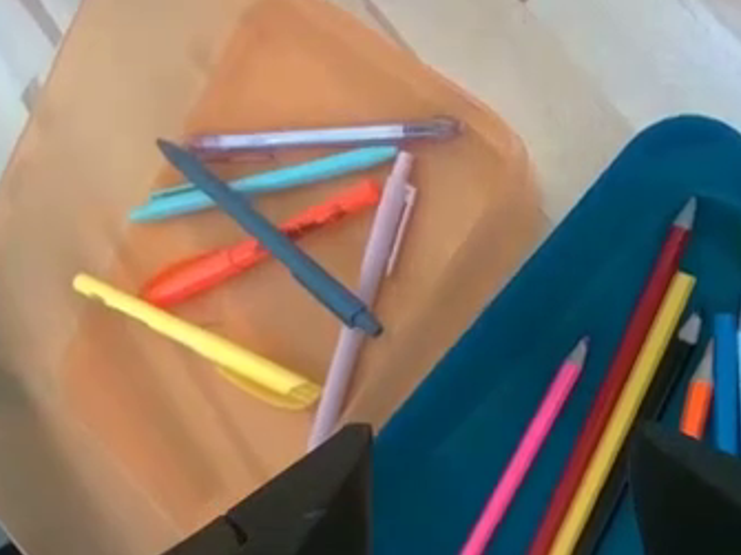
Along the tool axis, the orange pen at pixel <193, 275> sits beyond the tool tip by 8.8 inches.
The orange pencil at pixel <700, 388> lies ahead of the gripper tips, along the gripper axis, by 5.0 inches.
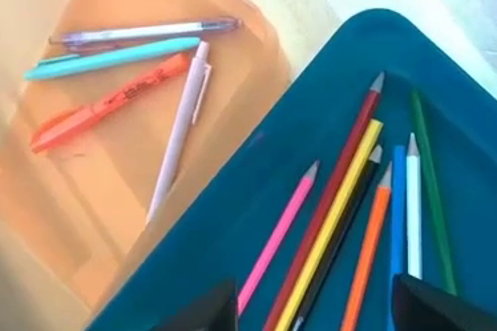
Along the tool axis, the orange pen at pixel <79, 120> sits beyond the tool tip by 8.4 inches.
The orange pencil at pixel <383, 193> lies ahead of the gripper tips, along the gripper axis, by 5.3 inches.
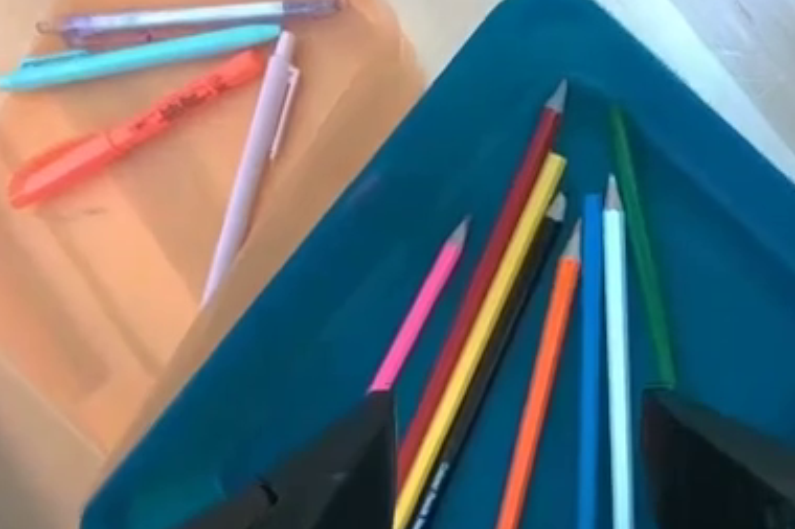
Along the tool axis, the orange pen at pixel <82, 155> sits beyond the tool tip by 8.1 inches.
The orange pencil at pixel <565, 279> lies ahead of the gripper tips, along the gripper axis, by 5.3 inches.
